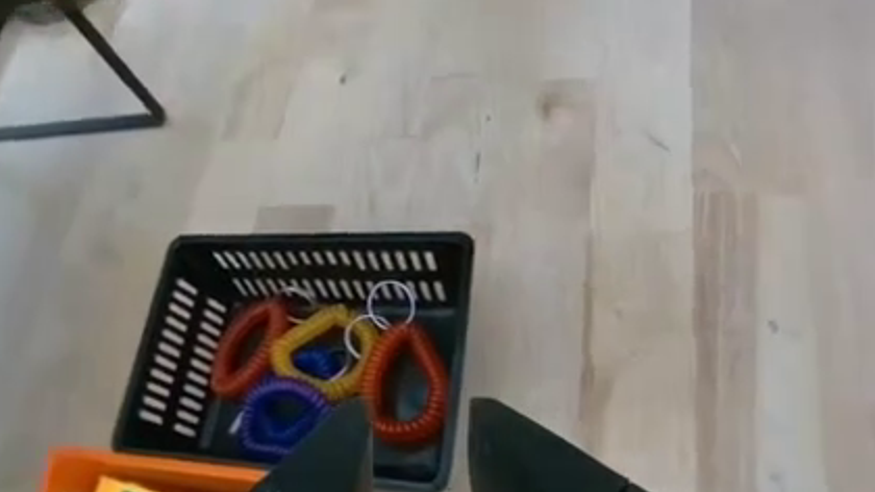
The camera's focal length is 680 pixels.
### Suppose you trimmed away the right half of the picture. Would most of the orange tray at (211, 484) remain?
yes

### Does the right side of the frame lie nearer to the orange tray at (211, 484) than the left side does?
no

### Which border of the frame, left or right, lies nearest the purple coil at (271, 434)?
left

